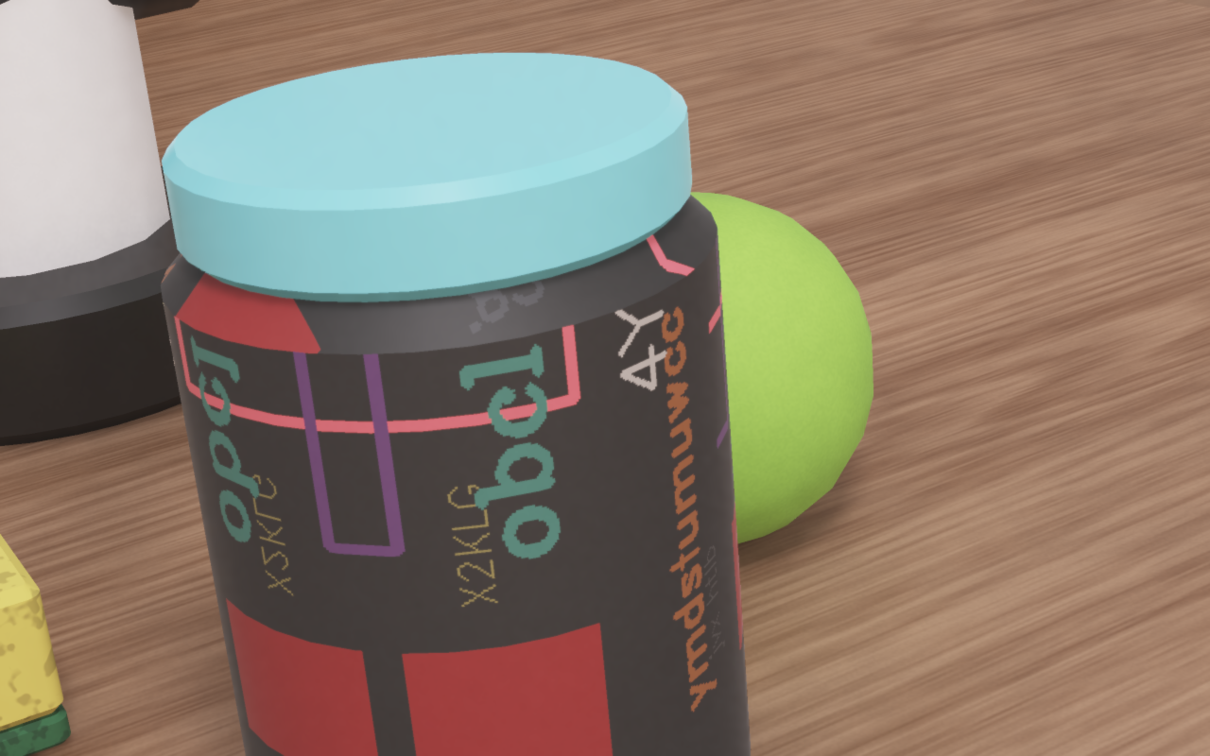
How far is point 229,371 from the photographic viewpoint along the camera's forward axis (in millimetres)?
255

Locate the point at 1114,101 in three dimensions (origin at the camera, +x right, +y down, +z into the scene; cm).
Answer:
(17.4, -9.4, 66.5)

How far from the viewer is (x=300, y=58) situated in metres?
0.830

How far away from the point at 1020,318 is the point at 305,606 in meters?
0.272

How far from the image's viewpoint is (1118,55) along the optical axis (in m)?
0.721

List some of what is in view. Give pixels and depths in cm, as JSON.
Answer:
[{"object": "jar", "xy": [461, 411], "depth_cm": 24.7}]

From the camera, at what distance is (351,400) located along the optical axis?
24.8 centimetres

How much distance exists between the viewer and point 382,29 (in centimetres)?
86.9

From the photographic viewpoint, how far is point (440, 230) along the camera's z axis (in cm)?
24.1

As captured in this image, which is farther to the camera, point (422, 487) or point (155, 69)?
point (155, 69)

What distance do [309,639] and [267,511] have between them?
1.9 centimetres

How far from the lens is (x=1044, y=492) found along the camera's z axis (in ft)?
1.316

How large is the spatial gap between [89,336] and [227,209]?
8.81 inches

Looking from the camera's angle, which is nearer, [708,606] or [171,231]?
[708,606]

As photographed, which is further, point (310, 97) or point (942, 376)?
point (942, 376)

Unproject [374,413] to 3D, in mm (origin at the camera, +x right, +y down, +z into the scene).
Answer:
(-29, 5, 248)

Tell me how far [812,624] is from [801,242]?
0.072 metres

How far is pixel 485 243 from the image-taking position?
0.798ft
